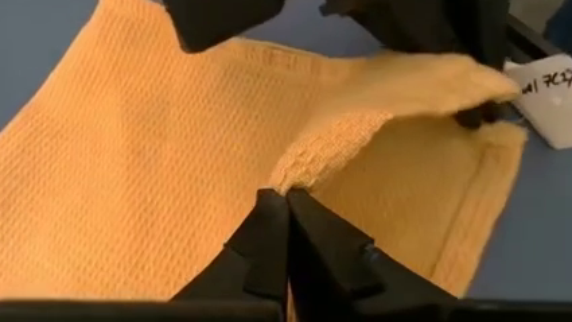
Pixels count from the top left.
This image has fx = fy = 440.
### Judging from the image, how far is the point at (x=16, y=4) from the point at (x=446, y=251)?
1. 0.310 metres 2. 1.458 metres 3. 0.673 metres
1

### Depth of the point at (x=16, y=4) from the viewer?
1. 0.406 metres 2. 0.285 metres
2

### Measured from the camera, is the point at (x=275, y=279) farther than the point at (x=482, y=209)?
1. Yes 2. No
2

### How far does the point at (x=446, y=251) lie from the point of view of this shot?
1. 0.377 metres 2. 0.108 metres 3. 0.249 metres 4. 0.164 metres
4

